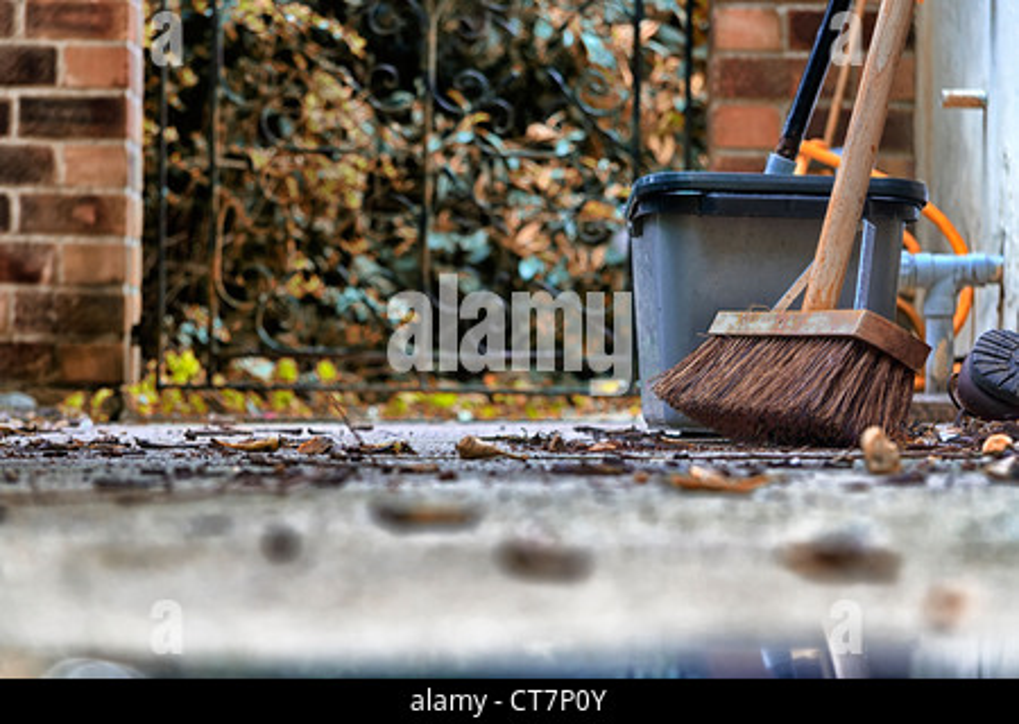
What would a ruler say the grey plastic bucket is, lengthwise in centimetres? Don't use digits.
Thirty-eight centimetres.

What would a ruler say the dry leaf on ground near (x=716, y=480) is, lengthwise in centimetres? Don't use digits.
Eight centimetres.

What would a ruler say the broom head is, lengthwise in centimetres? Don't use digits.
Thirty centimetres.

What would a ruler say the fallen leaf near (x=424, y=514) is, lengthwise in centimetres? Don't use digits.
Eight centimetres.

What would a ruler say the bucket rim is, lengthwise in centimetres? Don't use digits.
Thirty-six centimetres.

